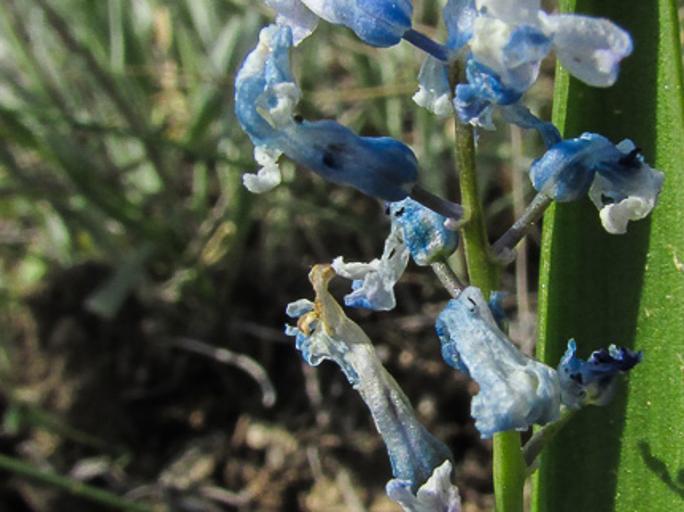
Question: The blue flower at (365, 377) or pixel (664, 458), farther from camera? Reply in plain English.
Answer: I'd go with pixel (664, 458).

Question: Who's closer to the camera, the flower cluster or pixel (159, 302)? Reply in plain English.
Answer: It looks like the flower cluster is nearer.

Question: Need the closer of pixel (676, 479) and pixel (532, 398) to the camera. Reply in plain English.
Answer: Pixel (532, 398) is nearer.

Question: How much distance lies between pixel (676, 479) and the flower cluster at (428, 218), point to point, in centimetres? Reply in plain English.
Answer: About 3.7 centimetres apart.

